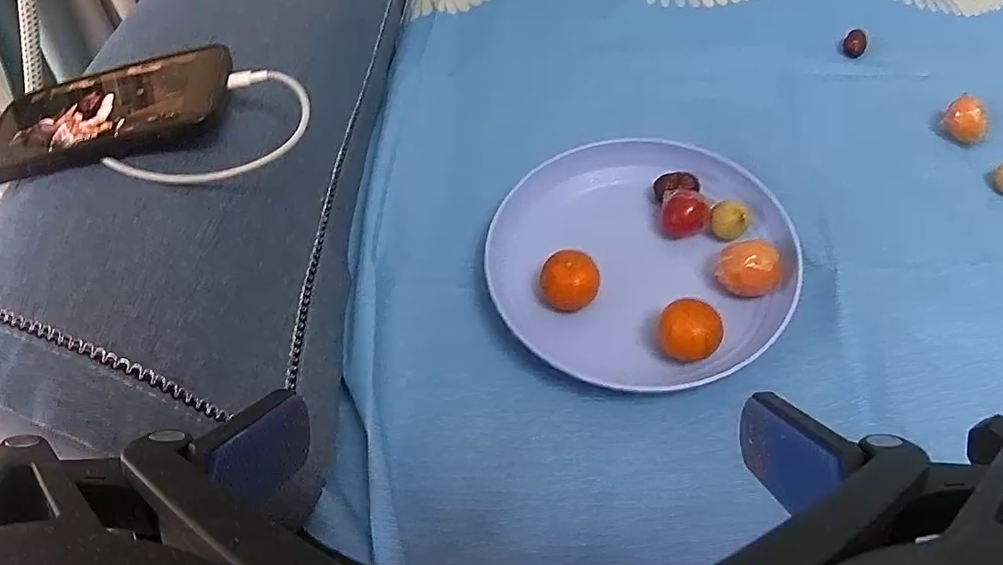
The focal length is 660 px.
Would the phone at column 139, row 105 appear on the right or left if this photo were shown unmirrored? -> Left
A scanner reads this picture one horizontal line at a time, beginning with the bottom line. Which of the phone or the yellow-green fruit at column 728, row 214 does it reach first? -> The yellow-green fruit
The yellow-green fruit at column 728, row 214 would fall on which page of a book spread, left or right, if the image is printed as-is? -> Right
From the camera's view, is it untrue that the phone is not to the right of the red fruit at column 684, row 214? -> No
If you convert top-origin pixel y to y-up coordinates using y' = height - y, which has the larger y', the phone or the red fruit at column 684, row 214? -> The phone
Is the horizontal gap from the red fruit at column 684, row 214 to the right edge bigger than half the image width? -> No
